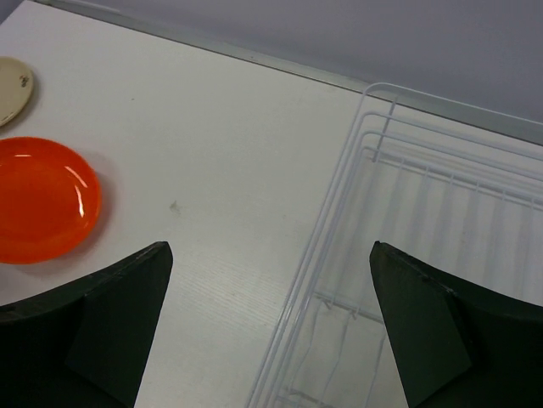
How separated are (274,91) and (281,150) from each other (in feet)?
0.337

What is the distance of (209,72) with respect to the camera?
51.5 centimetres

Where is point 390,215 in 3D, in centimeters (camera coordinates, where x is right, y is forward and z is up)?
(14.8, 40.5, -1.6)

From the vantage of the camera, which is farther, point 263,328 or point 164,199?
point 164,199

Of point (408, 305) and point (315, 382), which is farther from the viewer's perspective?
point (315, 382)

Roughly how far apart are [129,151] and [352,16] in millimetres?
350

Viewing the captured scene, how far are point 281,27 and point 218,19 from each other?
10.9 centimetres

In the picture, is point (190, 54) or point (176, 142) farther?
point (190, 54)

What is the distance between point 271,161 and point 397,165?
164 mm

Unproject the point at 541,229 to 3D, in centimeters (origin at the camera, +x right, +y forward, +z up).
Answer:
(31.8, 38.5, -3.1)

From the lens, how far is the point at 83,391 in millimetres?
82

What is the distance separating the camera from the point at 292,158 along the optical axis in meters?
0.445

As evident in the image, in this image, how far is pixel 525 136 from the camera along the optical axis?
43.5 centimetres

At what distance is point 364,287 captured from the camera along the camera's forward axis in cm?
37.5

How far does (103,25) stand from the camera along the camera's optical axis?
1.888 ft

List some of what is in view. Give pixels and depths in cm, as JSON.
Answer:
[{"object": "rack", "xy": [373, 144], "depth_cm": 44.5}]

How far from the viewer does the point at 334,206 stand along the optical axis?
41.4 centimetres

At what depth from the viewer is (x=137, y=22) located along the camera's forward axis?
0.575 m
